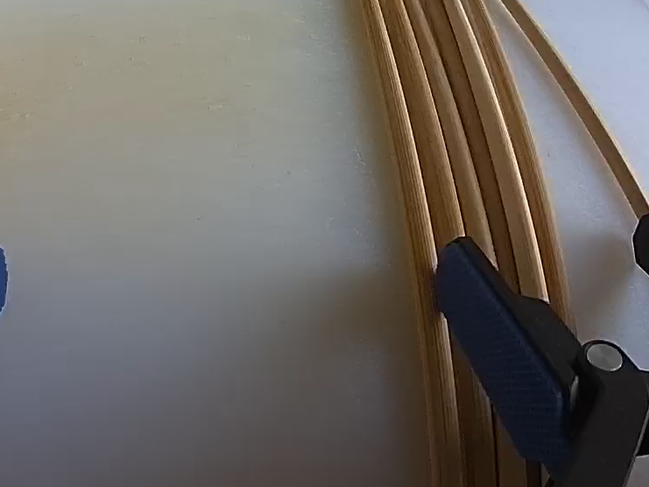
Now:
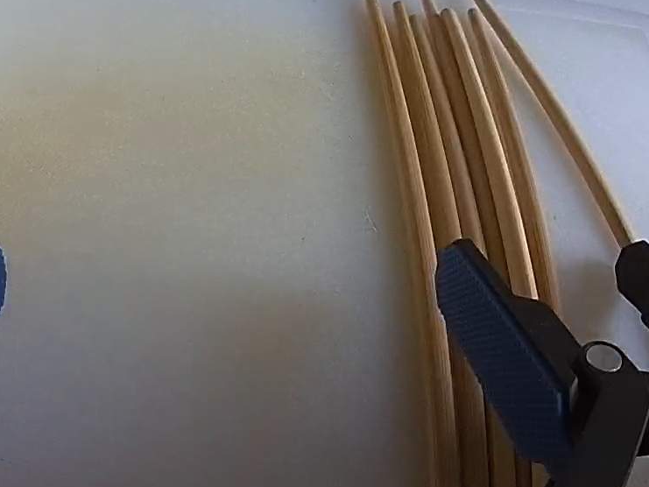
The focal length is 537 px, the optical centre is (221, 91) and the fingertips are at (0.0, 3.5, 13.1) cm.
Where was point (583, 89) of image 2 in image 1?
[574, 33]
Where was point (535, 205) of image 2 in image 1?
[533, 158]
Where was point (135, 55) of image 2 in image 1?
[113, 0]
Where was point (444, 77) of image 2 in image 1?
[429, 18]
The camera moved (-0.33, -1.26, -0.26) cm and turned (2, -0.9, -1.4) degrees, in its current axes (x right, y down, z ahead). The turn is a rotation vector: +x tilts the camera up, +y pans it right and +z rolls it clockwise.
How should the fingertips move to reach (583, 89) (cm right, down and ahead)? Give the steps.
Same point in image 1: (574, 33)
Lens distortion: too large to triangulate
Depth ≈ 18.3 cm
Right of the camera ≈ 14.7 cm
Down from the camera ≈ -0.1 cm
From the fingertips = (right, down, depth) − fingertips = (14.7, -0.1, 18.3) − (0.0, 3.5, 13.1) = (14.7, -3.6, 5.2) cm
Is that point where the fingertips would close? no
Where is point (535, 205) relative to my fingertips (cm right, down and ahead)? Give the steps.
Same point in image 1: (533, 158)
Lens distortion: too large to triangulate
Depth ≈ 14.0 cm
Right of the camera ≈ 9.5 cm
Down from the camera ≈ 3.4 cm
From the fingertips = (right, down, depth) − fingertips = (9.5, 3.4, 14.0) − (0.0, 3.5, 13.1) = (9.5, -0.1, 0.9) cm
Is that point where the fingertips would close? no
